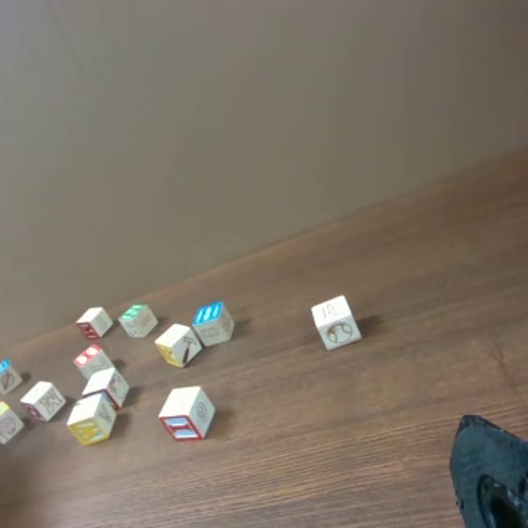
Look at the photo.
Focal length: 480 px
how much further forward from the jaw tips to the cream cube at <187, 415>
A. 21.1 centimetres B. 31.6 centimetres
A

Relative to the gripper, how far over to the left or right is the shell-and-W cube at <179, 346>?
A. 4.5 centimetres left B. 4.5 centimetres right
A

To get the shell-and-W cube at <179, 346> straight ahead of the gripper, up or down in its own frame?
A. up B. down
B

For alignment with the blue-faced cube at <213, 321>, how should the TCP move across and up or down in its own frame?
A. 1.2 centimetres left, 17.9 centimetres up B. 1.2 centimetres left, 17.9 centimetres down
B

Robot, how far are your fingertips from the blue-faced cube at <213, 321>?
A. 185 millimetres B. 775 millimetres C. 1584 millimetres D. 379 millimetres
D

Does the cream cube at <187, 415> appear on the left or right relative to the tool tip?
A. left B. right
A

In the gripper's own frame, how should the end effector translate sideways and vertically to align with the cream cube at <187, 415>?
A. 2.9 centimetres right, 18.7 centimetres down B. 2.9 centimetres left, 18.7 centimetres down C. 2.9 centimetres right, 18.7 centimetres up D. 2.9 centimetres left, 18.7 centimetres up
B

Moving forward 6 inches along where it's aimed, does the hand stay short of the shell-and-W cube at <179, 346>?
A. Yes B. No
A

